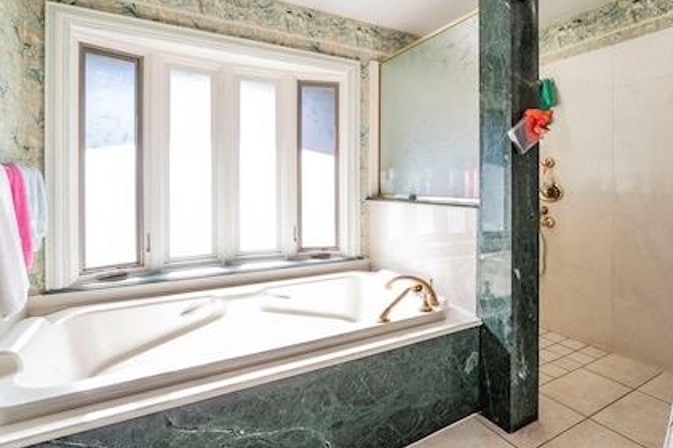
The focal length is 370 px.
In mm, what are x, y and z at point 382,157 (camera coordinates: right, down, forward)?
(390, -526, 2840)

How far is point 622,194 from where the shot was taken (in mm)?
2203

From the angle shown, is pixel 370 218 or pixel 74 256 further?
pixel 370 218

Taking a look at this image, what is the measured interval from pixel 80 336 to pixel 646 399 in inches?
115

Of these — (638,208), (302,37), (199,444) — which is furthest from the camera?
(302,37)

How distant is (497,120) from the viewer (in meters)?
1.64

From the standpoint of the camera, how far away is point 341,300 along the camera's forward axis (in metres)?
2.61

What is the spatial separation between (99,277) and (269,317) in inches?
39.3

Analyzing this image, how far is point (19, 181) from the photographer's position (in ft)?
5.58

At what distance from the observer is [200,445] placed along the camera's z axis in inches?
54.8

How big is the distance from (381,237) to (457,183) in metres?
0.86

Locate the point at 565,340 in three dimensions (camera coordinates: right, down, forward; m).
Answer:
(1.74, 0.87, 2.66)

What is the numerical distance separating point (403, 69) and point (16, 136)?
2.15 meters

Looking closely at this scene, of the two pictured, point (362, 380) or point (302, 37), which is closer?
point (362, 380)

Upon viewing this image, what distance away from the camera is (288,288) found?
8.19 ft

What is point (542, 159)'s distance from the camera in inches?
106

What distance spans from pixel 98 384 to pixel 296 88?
2.21 meters

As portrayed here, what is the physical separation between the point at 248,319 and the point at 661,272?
2.50m

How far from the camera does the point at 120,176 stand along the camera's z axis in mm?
2566

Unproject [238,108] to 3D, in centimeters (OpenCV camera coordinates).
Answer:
(-67, -86, 280)

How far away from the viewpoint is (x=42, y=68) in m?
2.13

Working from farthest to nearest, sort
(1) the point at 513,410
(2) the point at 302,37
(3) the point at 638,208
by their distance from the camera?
1. (2) the point at 302,37
2. (3) the point at 638,208
3. (1) the point at 513,410
